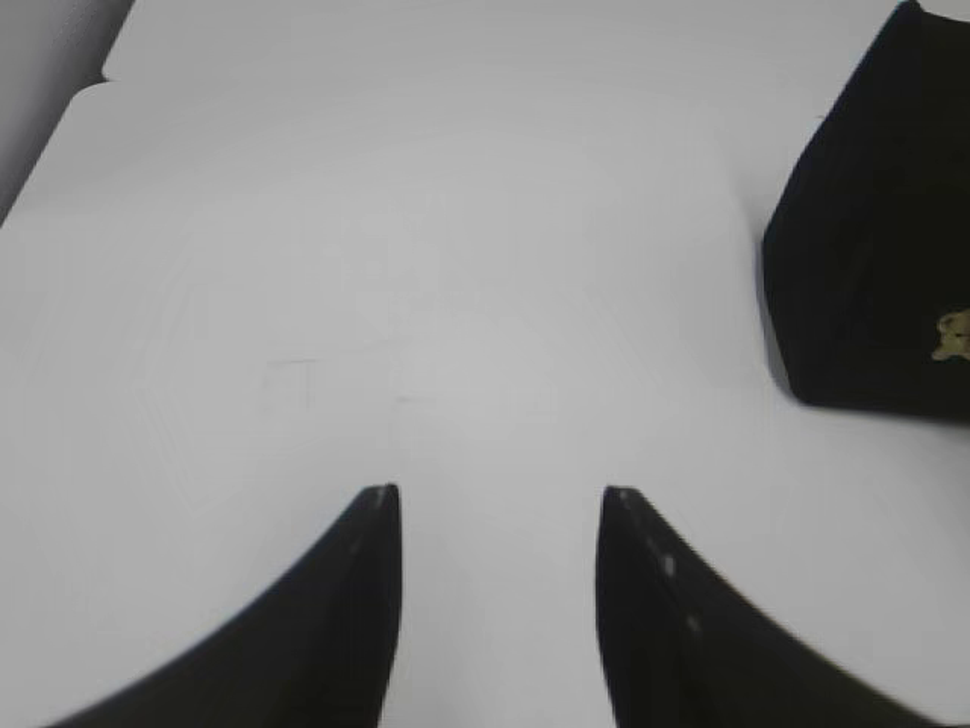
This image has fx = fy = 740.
Robot self-check: advance 0.11 m in gripper direction; still short of the bag @ (881, 229)? Answer yes or no. yes
The bag @ (881, 229), relative to the gripper: left side or right side? right
From the gripper's perspective, how far above or below its aim is the bag @ (881, 229)? up 0.012 m
